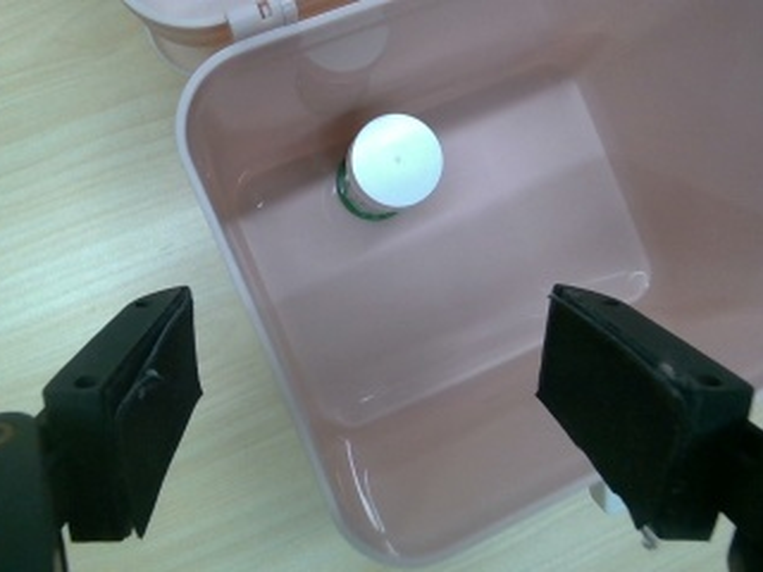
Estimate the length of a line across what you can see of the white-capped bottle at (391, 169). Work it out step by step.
True span ≈ 4.2 cm
Endpoints: (391, 115), (391, 213)
Span in the image = 213 − 115 = 98 px
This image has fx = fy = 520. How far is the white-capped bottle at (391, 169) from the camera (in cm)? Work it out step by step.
Depth = focal length × true span / span in the image = 520 × 4.2 / 98 = 22.3 cm
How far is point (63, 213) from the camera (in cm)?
25.9
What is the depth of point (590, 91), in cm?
28.4
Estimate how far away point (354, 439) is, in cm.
27.2
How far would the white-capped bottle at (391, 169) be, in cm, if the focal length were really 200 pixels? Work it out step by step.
Depth = focal length × true span / span in the image = 200 × 4.2 / 98 = 8.6 cm
